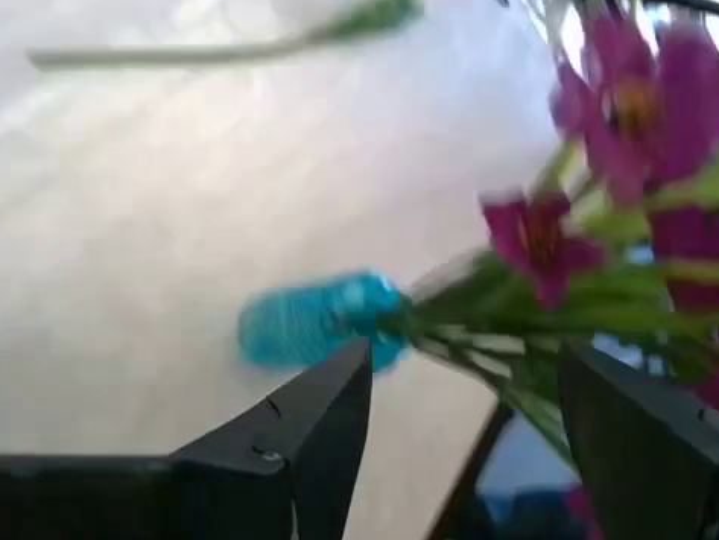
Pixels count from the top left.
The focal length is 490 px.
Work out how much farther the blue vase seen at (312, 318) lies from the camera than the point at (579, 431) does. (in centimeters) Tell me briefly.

23.1 cm more distance.

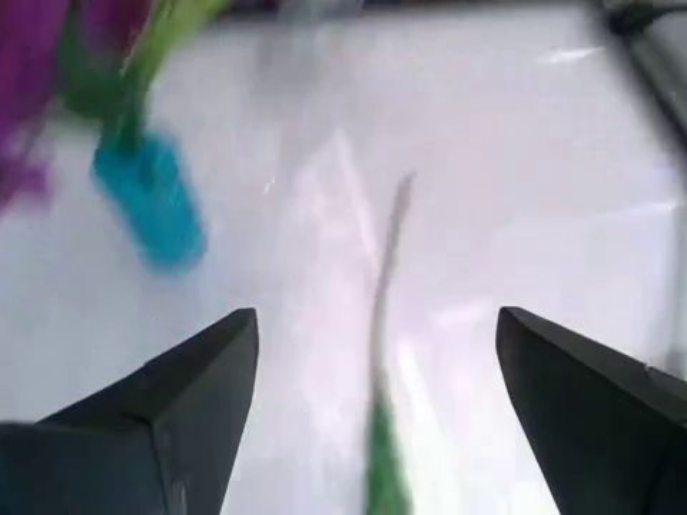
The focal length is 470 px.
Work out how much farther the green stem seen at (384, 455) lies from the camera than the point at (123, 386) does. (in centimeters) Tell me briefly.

27.6 cm more distance.

